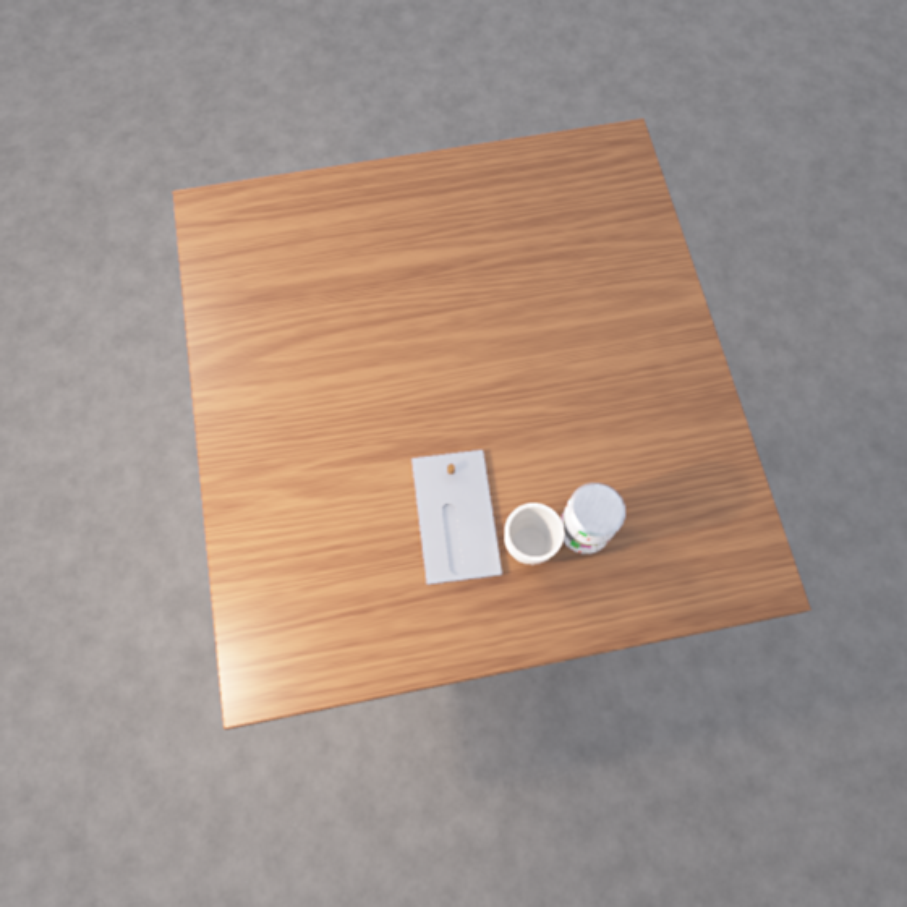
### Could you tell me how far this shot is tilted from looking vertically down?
~19°.

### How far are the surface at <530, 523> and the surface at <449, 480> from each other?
~13.3 centimeters.

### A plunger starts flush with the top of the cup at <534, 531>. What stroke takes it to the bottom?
~7.2 centimeters.

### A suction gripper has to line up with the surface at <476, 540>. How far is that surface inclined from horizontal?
~0°.

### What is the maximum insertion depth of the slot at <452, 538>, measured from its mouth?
~0.7 centimeters.

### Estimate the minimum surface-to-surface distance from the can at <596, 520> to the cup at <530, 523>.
~0.8 centimeters.

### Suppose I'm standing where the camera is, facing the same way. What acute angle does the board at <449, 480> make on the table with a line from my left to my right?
~82°.

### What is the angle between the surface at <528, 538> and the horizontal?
~1°.

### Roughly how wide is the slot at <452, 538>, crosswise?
~2.0 centimeters.

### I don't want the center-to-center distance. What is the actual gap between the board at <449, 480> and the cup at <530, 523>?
~1.6 centimeters.

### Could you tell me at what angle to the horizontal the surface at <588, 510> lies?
~0°.

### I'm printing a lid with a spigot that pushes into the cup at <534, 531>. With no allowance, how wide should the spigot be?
~7.0 centimeters.

